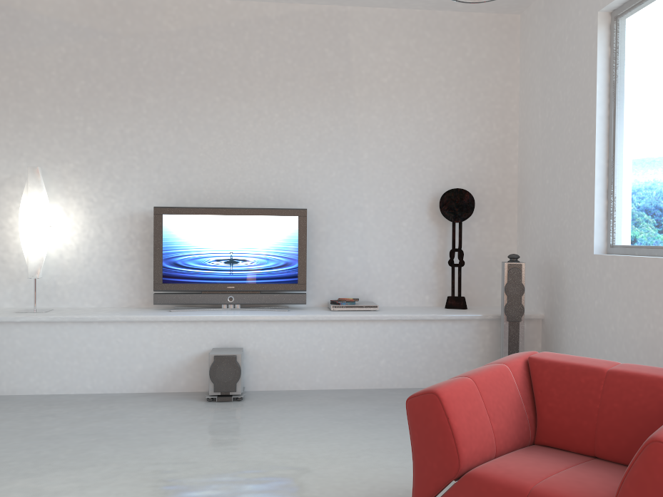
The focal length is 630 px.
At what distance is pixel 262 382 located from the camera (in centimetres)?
538

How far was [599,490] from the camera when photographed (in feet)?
7.48

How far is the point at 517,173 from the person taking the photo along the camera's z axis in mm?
6176

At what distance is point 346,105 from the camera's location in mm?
6010

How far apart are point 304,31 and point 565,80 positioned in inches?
94.8

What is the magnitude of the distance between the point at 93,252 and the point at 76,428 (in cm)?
197

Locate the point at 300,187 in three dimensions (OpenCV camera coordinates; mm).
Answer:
(-289, -579, 5985)

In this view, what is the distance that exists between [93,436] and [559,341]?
365 cm

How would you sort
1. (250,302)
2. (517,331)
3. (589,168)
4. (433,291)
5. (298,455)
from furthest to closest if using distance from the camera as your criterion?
(433,291)
(250,302)
(517,331)
(589,168)
(298,455)

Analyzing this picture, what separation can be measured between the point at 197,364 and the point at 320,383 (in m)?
1.05

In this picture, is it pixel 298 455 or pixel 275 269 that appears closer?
pixel 298 455

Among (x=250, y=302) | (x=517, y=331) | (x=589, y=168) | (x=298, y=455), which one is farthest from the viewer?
(x=250, y=302)

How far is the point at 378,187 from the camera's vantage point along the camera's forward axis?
6.05m

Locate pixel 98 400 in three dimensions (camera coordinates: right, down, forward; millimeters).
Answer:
(-1849, 1205, 5042)

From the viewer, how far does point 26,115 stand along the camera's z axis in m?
5.74

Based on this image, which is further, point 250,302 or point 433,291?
point 433,291

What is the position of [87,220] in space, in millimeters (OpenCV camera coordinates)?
(-2223, -253, 5807)

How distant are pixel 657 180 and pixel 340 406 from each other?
278cm

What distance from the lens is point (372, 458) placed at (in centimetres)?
374

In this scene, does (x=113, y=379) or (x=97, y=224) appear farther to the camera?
(x=97, y=224)

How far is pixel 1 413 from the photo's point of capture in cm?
467

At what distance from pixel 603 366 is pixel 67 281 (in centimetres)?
469

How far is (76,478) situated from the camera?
3.42m
